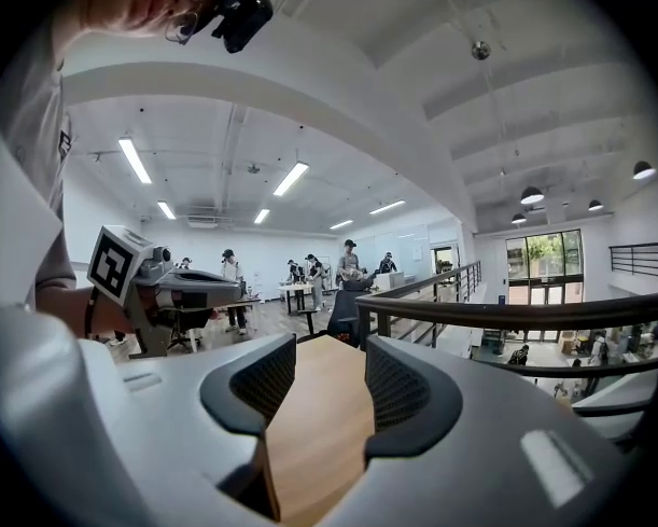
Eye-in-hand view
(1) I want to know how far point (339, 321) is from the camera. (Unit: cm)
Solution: 136.1 cm.
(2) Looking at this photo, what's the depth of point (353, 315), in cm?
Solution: 179.8 cm.
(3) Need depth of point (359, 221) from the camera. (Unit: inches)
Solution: 258.3 in.
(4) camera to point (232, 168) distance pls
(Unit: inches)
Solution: 116.8 in.
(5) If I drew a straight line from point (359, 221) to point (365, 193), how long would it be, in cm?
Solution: 143.9 cm.
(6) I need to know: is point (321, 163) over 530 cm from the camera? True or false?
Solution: False.
